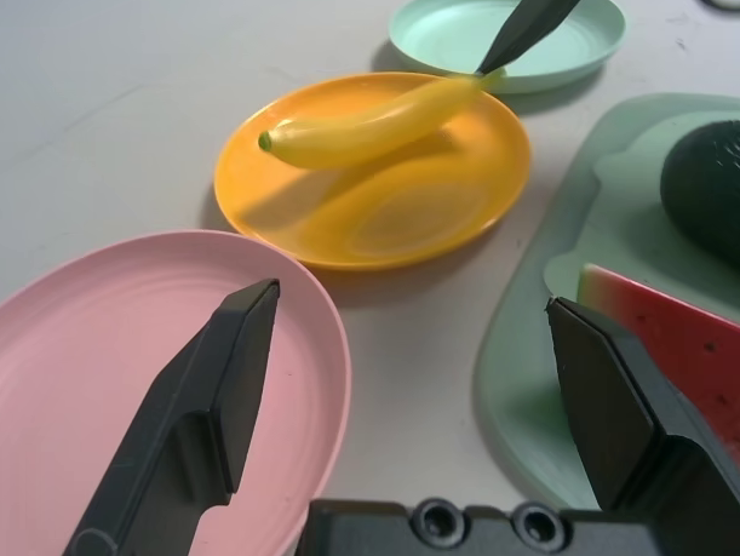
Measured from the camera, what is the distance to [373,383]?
0.223 meters

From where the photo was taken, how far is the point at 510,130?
309 mm

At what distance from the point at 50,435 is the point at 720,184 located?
33.0cm

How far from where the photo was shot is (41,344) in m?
0.249

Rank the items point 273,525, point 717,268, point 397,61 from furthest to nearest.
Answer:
1. point 397,61
2. point 717,268
3. point 273,525

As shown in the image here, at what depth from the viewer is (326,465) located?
17.5 centimetres

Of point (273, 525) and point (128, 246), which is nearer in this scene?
point (273, 525)

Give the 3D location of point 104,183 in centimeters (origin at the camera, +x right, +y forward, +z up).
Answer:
(-19.2, 34.7, 6.8)

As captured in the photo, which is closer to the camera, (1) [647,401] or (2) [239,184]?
(1) [647,401]

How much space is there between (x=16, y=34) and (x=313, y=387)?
1.912ft

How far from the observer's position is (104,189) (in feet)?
1.123

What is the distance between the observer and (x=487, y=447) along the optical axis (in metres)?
0.197

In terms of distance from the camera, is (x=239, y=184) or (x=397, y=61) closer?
(x=239, y=184)

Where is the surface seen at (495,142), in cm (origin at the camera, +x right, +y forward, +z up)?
(8.2, 31.3, 8.9)

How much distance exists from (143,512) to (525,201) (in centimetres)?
26.7

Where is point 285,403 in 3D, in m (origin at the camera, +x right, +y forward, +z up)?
(-0.038, 0.214, -0.057)

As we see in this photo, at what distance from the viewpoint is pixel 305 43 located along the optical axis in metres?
0.454

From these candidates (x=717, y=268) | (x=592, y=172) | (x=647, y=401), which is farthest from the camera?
(x=592, y=172)

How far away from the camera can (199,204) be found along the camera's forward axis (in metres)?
0.319

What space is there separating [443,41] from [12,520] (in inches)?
17.10

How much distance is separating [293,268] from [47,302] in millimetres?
139

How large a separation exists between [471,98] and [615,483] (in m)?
0.277

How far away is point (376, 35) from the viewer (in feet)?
1.454
